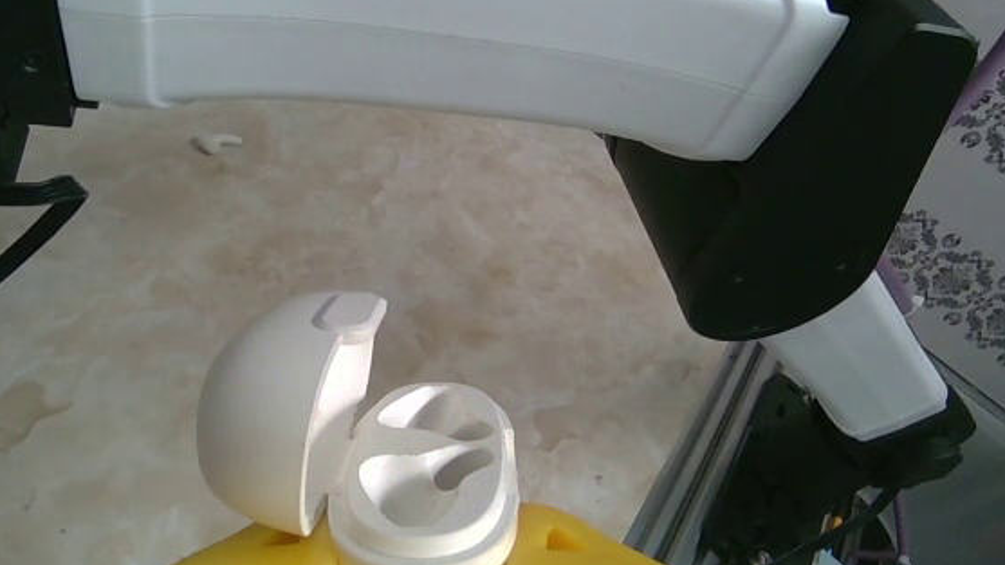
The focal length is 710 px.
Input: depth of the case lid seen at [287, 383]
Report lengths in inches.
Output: 2.8 inches
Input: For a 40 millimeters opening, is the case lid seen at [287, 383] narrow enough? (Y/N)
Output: Y
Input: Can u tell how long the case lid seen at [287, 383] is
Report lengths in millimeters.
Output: 27 millimeters
